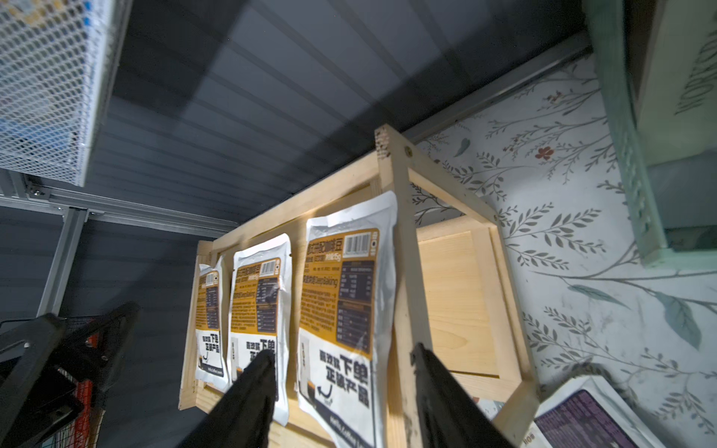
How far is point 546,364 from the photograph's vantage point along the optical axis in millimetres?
247

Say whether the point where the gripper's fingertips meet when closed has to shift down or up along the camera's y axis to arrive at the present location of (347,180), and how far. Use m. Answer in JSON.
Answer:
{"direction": "up", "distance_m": 0.076}

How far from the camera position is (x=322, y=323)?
149 mm

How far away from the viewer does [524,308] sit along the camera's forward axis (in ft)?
0.874

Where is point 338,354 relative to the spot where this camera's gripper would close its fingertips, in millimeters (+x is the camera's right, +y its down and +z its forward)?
(-5, 17, 40)

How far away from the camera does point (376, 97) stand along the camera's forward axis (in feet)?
1.291

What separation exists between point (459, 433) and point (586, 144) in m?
0.313

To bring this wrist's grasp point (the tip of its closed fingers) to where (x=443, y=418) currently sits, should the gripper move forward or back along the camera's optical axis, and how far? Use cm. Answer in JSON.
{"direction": "back", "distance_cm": 2.6}

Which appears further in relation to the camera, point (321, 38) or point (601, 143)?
point (321, 38)

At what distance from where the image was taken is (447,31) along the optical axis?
303 mm

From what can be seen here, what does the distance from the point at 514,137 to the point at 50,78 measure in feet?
1.392

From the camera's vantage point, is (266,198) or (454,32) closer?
(454,32)

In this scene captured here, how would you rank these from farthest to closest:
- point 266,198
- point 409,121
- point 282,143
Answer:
point 266,198 > point 282,143 > point 409,121

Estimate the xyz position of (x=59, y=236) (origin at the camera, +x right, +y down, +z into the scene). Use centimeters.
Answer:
(-65.5, 3.6, 56.9)

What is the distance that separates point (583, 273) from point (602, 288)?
0.056 ft

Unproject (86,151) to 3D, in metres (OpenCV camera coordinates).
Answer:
(-0.247, -0.060, 0.238)

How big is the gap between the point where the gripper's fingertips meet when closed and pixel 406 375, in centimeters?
3.3

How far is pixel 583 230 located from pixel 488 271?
0.306 feet

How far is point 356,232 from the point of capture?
0.473 feet

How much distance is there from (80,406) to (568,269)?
0.494m

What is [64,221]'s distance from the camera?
0.576 m

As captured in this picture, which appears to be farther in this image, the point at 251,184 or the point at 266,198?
the point at 266,198

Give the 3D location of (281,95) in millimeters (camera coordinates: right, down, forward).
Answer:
(-99, -174, 379)

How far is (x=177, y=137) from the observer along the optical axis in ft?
1.456

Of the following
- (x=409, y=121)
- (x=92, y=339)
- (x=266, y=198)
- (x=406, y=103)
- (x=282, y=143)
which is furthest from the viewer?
(x=266, y=198)

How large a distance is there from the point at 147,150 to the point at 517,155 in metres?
0.599

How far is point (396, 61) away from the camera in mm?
336
